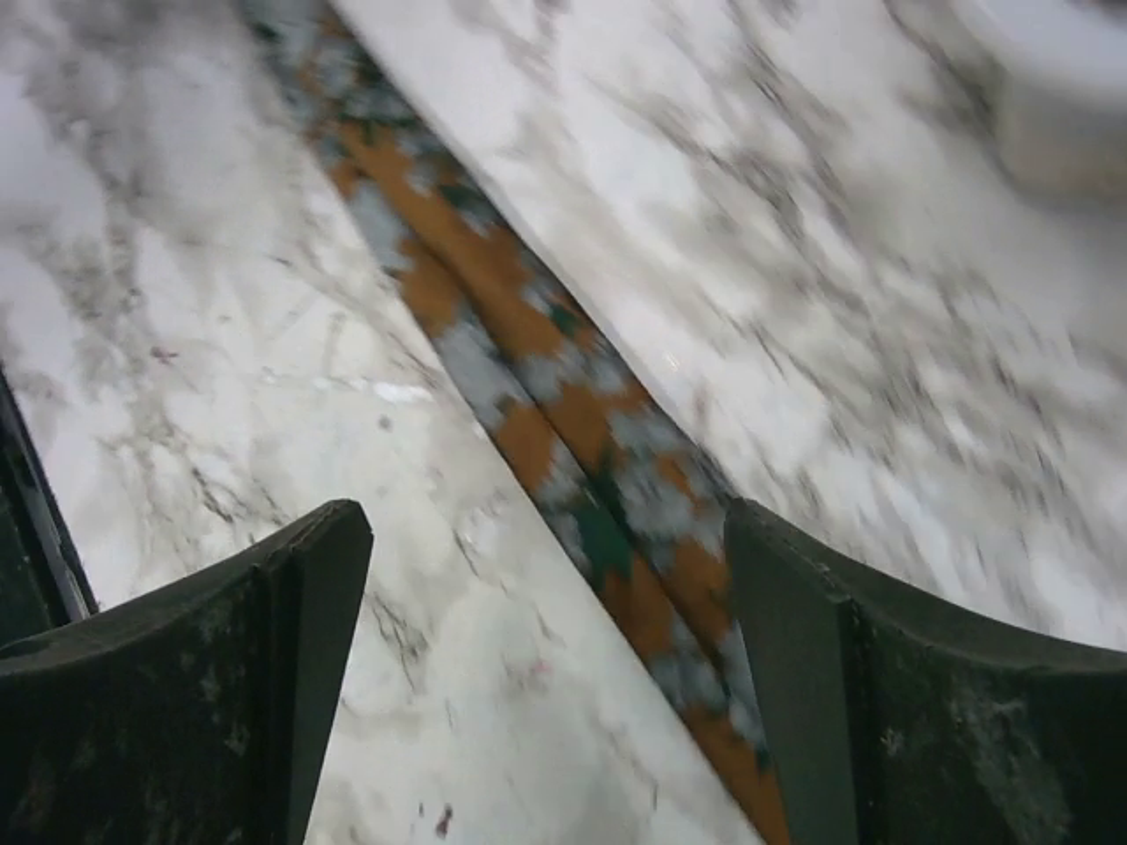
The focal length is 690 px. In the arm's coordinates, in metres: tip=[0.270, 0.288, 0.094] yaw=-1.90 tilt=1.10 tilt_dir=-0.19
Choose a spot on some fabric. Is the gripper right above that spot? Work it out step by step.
Fabric: pixel (620, 484)
Where the gripper would land: (613, 536)
Error right in the picture ≈ 0.003 m
Error up in the picture ≈ 0.016 m
Picture right, in the arm's axes = (cos(yaw), sin(yaw)) = (cos(-1.90), sin(-1.90)) = (-0.323, -0.946)
Picture up, in the arm's axes = (-sin(yaw), cos(yaw)) = (0.946, -0.323)
Move = error right × picture right + error up × picture up = 0.003 × (-0.323, -0.946) + 0.016 × (0.946, -0.323) = (0.014, -0.008) m
New position = tip + move = (0.270, 0.288) + (0.014, -0.008) = (0.284, 0.280) m
Length of the move = √(0.014² + (-0.008)²) = 0.016 m
Lined up (within 0.02 m)? 0.016 < 0.02, so yes
